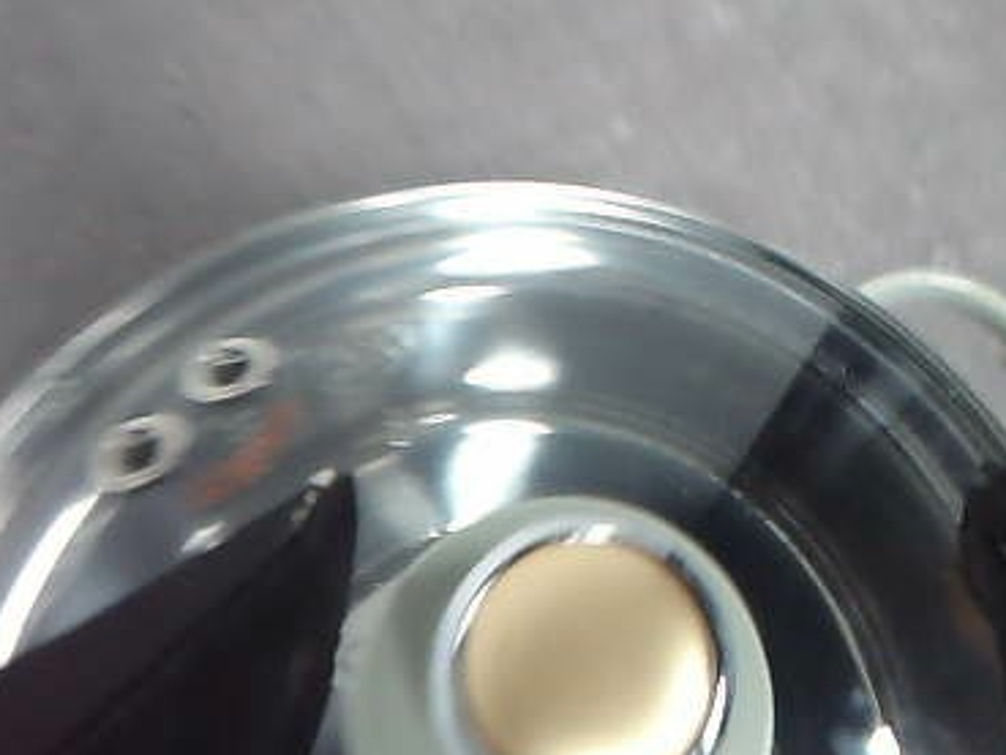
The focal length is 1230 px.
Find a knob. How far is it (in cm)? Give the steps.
Position in the image: (584, 682)
Edge pixels: (475, 609), (700, 737)
Span in the image = √((700 - 475)² + (737 - 609)²) = 259 px
Real span ≈ 3.9 cm
Depth = focal length × real span / span in the image = 1230 × 3.9 / 259 = 18.5 cm
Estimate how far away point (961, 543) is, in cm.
29.1
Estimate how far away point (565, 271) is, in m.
0.294
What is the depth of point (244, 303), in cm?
26.9
